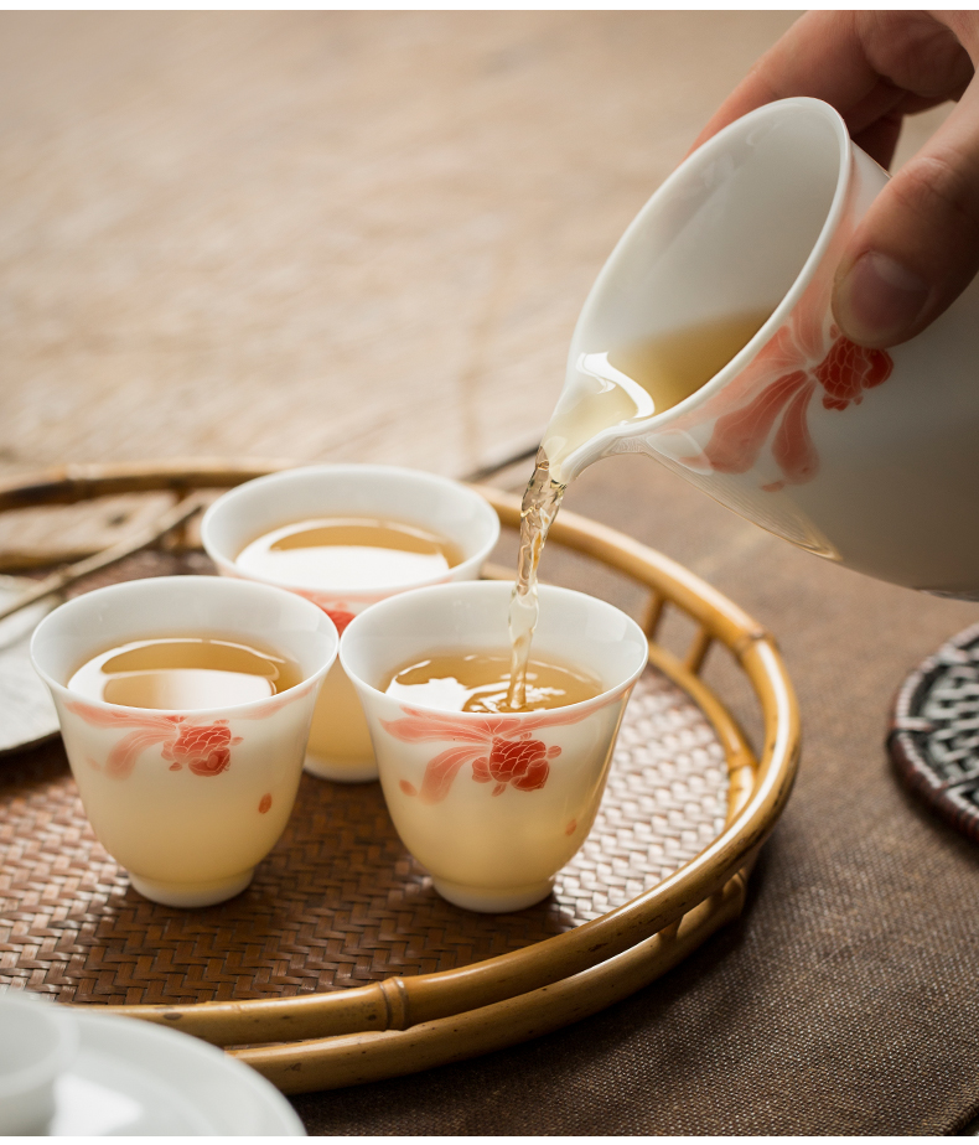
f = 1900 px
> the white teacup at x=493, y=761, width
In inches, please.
2.7 inches
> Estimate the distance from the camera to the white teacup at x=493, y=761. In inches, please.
15.3 inches
